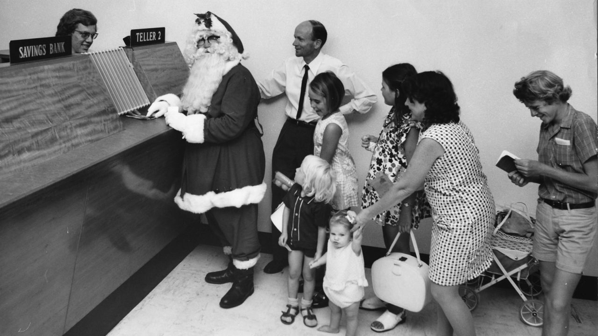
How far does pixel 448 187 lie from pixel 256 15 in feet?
7.62

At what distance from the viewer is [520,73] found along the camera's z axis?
387 cm

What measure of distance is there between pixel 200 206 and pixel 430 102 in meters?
1.81

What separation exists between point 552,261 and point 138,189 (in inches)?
103

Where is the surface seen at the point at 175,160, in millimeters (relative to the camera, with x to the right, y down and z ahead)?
(-936, -59, 3984)

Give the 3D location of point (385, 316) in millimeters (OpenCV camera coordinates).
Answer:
(591, 1021, 3594)

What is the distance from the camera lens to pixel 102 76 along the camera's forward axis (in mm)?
3521

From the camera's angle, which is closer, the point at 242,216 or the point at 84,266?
the point at 84,266

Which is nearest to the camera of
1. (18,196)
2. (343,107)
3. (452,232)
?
(18,196)

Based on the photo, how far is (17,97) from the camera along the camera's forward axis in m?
2.74

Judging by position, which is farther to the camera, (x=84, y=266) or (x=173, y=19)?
(x=173, y=19)

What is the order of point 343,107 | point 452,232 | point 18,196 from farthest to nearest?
point 343,107, point 452,232, point 18,196

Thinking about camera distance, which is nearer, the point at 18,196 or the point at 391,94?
the point at 18,196

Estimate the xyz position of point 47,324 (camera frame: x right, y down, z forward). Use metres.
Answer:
(-1.36, 0.85, 2.84)

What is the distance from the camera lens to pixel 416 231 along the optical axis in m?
4.33

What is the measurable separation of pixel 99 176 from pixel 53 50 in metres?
0.83

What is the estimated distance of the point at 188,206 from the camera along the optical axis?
149 inches

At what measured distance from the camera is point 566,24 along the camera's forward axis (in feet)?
12.1

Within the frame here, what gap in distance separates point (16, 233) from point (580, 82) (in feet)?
12.2

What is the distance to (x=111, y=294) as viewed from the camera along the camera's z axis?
3471 millimetres

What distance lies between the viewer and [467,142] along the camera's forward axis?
274cm

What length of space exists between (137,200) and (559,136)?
264 cm

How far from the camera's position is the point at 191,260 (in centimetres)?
450
